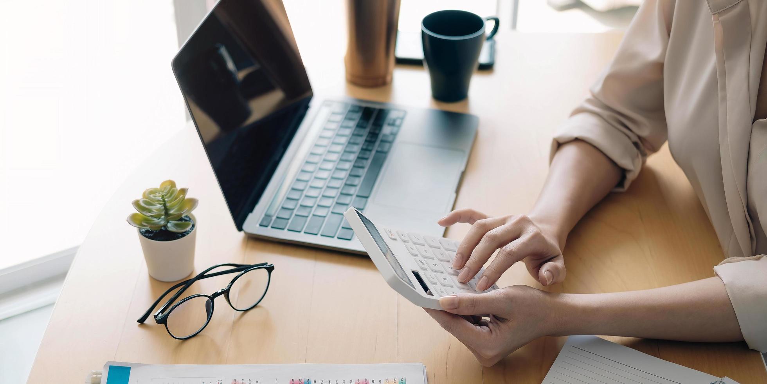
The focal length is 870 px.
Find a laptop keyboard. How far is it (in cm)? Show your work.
Position in the image: (338, 171)
Edge pixels: (295, 231), (381, 110)
Size in the image = sqrt((381 - 295)^2 + (231 - 110)^2) = 148 px
Actual size: about 18.1 cm
Distance from the camera = focal length * actual size / size in the image = 870 * 18.1 / 148 = 106.4 cm
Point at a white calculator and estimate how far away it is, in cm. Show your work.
Position in the image: (413, 262)
Edge pixels: (344, 216), (488, 291)
Size in the image = sqrt((488 - 344)^2 + (291 - 216)^2) = 162 px
Actual size: about 15.3 cm
Distance from the camera = focal length * actual size / size in the image = 870 * 15.3 / 162 = 82.2 cm
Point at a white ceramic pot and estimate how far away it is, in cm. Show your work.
Position in the image: (170, 256)
Edge pixels: (146, 267), (194, 243)
Size in the image = sqrt((194 - 146)^2 + (267 - 243)^2) = 54 px
Actual size: about 5.5 cm
Distance from the camera = focal length * actual size / size in the image = 870 * 5.5 / 54 = 88.6 cm
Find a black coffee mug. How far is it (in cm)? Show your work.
Position in the image: (452, 51)
Edge pixels: (444, 100), (460, 11)
Size in the image = sqrt((460 - 444)^2 + (100 - 11)^2) = 90 px
Actual size: about 12.4 cm
Distance from the camera = focal length * actual size / size in the image = 870 * 12.4 / 90 = 119.9 cm
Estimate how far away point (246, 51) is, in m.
1.004
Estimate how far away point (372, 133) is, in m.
1.136
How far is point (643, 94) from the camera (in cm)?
103.1
